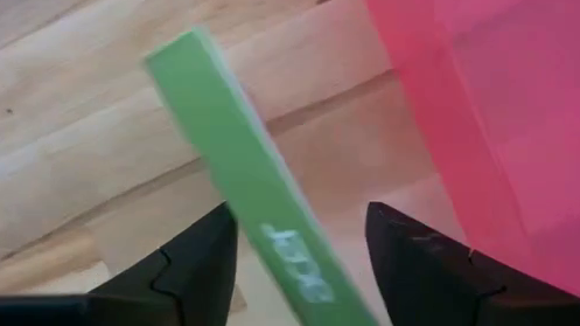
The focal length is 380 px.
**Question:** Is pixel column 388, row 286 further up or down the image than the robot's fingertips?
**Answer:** Down.

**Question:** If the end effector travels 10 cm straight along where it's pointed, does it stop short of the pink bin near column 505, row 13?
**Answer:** No.

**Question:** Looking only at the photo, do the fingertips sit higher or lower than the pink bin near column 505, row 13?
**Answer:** Lower.

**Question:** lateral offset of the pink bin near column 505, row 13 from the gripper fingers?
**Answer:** 0.094 m right.

